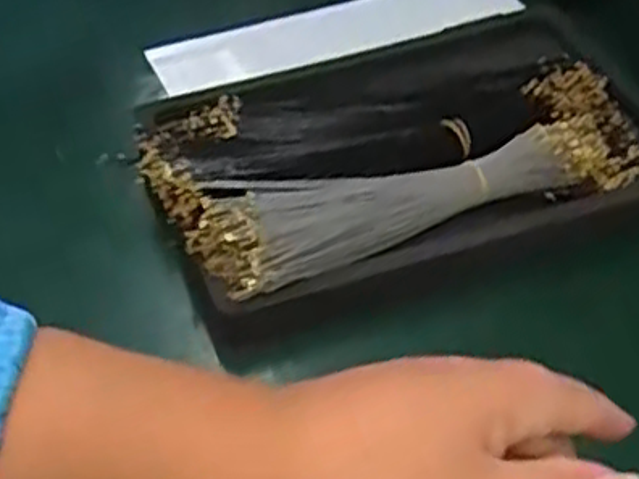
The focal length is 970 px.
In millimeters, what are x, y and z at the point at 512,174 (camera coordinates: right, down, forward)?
(89, -30, 456)

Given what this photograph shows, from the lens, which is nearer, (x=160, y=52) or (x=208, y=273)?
(x=208, y=273)

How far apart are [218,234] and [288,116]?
0.388ft

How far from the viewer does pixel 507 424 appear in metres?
0.29

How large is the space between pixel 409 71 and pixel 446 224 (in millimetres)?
123

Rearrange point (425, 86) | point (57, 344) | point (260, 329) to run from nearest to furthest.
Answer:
point (57, 344), point (260, 329), point (425, 86)

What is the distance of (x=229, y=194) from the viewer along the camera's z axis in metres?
0.44

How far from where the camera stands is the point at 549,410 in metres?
0.30

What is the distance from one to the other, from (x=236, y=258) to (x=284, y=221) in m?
0.03

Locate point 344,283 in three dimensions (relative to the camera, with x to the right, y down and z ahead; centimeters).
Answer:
(1.1, 1.9, 41.7)

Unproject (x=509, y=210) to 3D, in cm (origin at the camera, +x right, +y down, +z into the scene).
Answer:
(8.7, -1.3, 45.0)

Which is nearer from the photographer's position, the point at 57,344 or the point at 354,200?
the point at 57,344

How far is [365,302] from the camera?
0.43 meters

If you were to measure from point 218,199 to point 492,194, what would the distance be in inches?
4.99

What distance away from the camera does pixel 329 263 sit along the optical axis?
1.366ft

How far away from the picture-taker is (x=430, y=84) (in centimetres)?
52.2

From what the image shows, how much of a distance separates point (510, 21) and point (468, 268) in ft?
0.60

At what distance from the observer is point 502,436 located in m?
0.29

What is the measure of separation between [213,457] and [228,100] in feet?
0.91

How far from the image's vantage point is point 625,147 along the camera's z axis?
0.48 meters

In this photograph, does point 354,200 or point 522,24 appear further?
point 522,24

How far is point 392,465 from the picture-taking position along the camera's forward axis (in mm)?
270

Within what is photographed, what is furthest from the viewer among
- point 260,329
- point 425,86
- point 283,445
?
point 425,86
